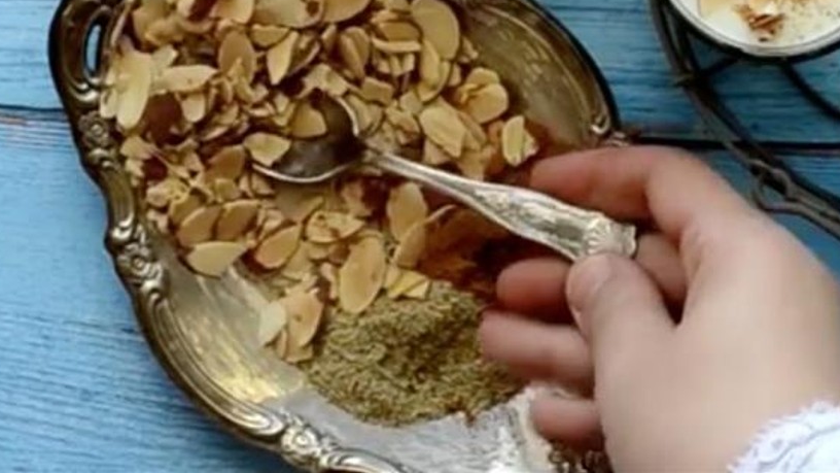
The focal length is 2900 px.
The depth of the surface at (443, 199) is 80.8 cm.
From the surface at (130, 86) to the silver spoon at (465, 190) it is 9.7 cm.
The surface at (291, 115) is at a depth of 80.3 cm.
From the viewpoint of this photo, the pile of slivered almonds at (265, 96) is 80.1 cm away.
